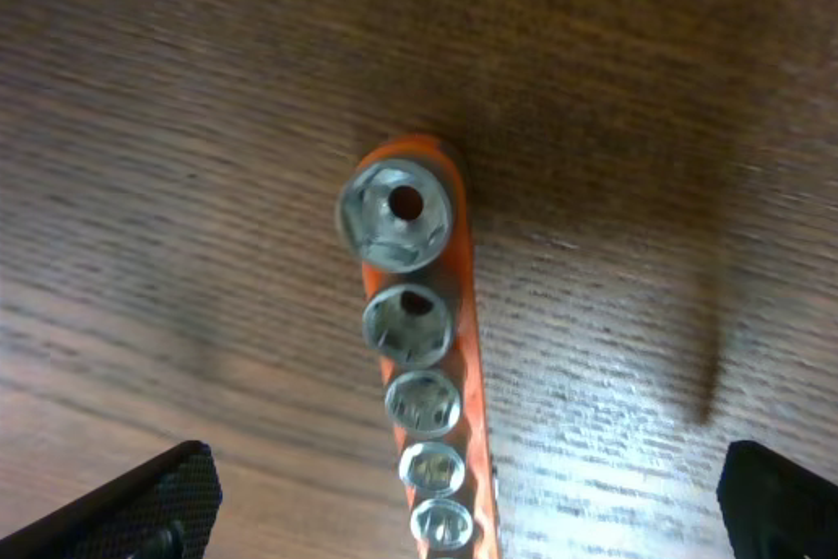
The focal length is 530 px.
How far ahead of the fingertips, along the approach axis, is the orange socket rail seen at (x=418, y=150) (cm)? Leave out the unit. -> 0.7
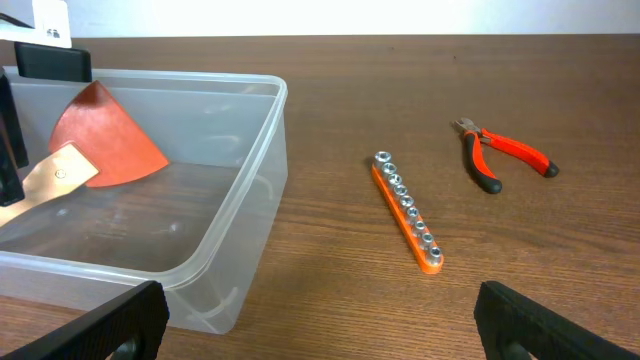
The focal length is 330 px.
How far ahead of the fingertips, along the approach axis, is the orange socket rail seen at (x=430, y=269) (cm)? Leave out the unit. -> 11.9
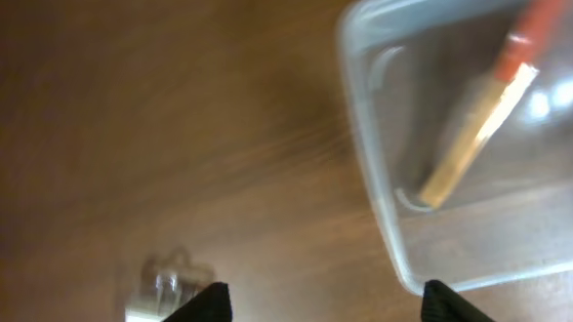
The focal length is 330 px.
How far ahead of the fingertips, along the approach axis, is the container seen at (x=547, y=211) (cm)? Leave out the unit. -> 19.0
